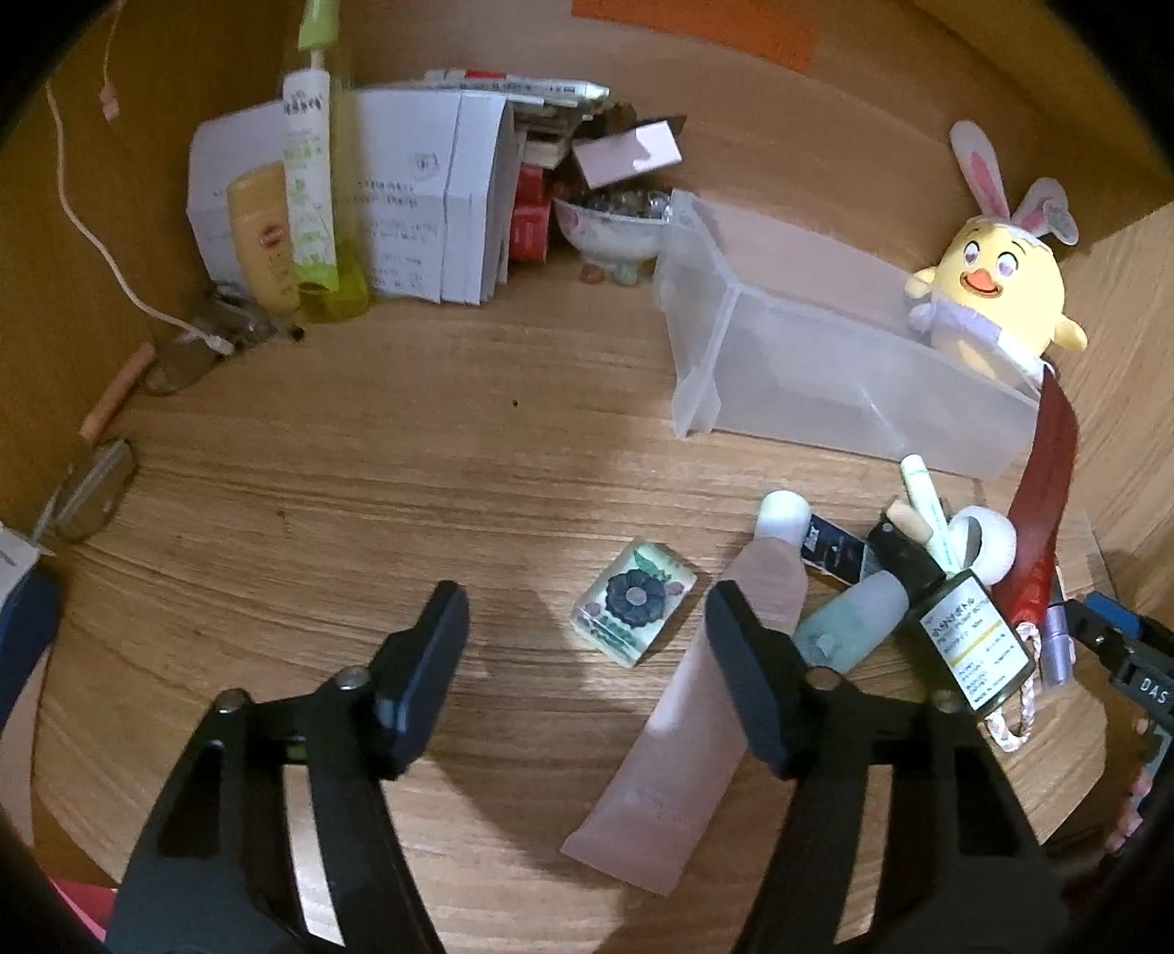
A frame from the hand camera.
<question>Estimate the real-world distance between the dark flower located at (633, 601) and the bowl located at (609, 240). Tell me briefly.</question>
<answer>~9.9 inches</answer>
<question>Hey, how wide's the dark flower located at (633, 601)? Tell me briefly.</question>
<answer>I'd estimate 0.7 inches.</answer>
